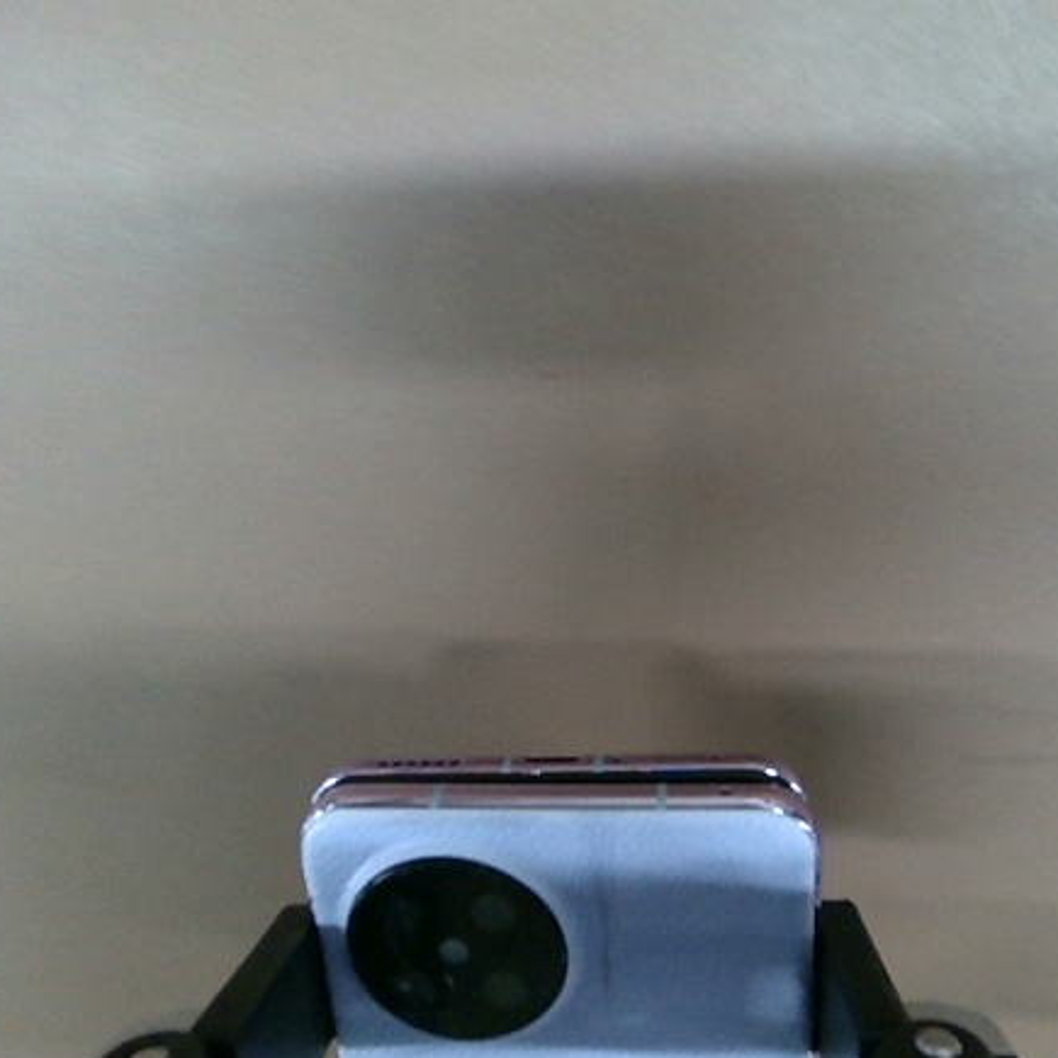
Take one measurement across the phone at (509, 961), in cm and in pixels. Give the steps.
Physical size ≈ 7.1 cm
Edge pixels: (327, 961), (811, 961)
Apparent size = 811 - 327 = 484 px
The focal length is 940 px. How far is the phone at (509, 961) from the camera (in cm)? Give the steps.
Depth = focal length * physical size / apparent size = 940 * 7.1 / 484 = 13.8 cm
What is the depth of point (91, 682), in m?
0.22
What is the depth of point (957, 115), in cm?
14.4
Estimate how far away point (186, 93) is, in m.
0.16
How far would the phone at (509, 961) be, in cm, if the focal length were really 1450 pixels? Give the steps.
Depth = focal length * physical size / apparent size = 1450 * 7.1 / 484 = 21.3 cm
